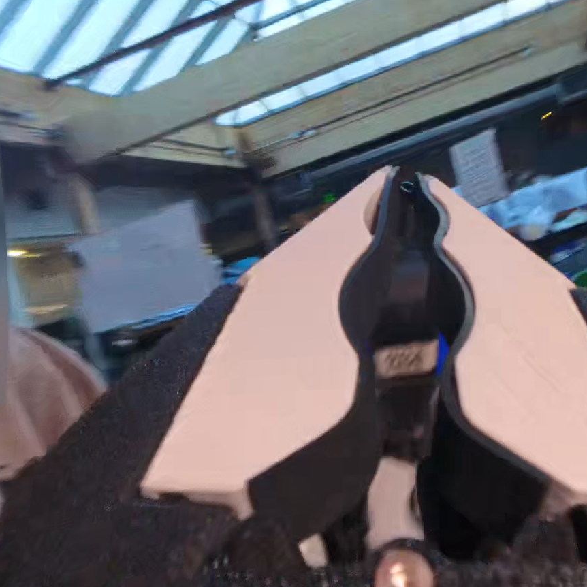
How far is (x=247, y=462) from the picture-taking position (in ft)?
0.235

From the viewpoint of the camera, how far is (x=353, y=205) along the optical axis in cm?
11.5

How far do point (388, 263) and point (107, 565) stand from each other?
73 mm

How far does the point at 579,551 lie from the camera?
5.7 cm

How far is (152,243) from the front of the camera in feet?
11.404

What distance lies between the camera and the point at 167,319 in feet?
11.939

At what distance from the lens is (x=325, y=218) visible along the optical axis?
11.2cm

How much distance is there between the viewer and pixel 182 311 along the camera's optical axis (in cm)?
349.6

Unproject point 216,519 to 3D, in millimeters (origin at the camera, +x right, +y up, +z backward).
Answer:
(-7, -24, -67)

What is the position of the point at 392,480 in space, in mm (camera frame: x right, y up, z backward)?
(54, -95, -293)

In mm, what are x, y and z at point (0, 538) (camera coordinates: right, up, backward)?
(-30, -25, -70)

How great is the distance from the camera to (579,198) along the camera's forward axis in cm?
262.1

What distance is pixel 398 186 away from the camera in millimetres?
124
